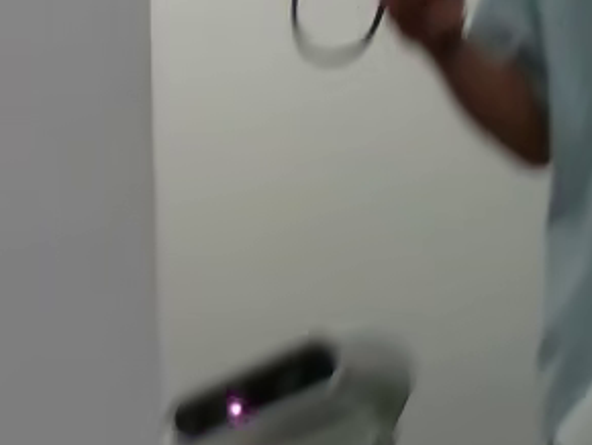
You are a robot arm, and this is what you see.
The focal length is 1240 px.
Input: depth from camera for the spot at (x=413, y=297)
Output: ~195.0 cm.
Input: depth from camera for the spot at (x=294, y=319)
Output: ~191.3 cm.
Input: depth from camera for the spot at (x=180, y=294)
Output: ~188.7 cm.
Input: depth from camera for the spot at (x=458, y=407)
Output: ~195.2 cm.
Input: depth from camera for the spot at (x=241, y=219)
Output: ~191.0 cm.
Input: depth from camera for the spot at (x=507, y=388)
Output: ~197.1 cm.
